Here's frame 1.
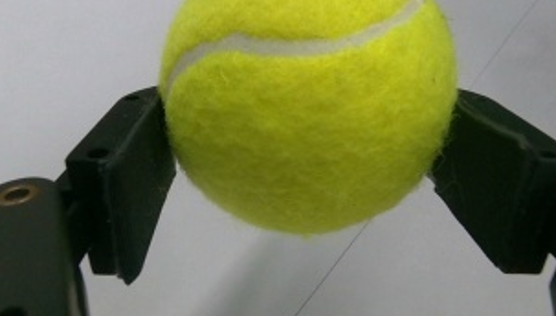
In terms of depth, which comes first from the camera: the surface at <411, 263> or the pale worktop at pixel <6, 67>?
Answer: surface at <411, 263>
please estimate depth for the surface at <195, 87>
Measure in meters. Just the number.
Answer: 0.065
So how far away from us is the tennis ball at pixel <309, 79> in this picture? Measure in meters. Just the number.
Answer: 0.059
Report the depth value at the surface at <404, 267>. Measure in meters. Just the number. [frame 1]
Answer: 0.192
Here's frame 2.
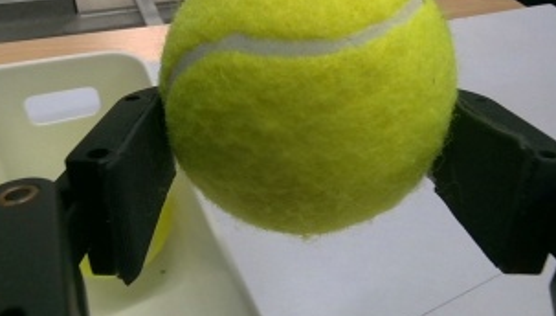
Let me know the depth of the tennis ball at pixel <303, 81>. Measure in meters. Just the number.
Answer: 0.059
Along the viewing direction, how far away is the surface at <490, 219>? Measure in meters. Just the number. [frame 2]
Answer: 0.079
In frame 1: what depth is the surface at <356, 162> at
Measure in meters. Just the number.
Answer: 0.064
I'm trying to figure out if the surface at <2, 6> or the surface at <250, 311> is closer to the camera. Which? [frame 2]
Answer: surface at <250, 311>
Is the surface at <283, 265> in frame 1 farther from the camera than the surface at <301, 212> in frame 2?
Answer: yes
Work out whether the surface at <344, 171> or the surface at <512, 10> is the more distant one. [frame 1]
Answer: surface at <512, 10>
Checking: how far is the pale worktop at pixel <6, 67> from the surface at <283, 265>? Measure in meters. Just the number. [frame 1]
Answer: 0.197
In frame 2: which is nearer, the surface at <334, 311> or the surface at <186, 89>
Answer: surface at <186, 89>
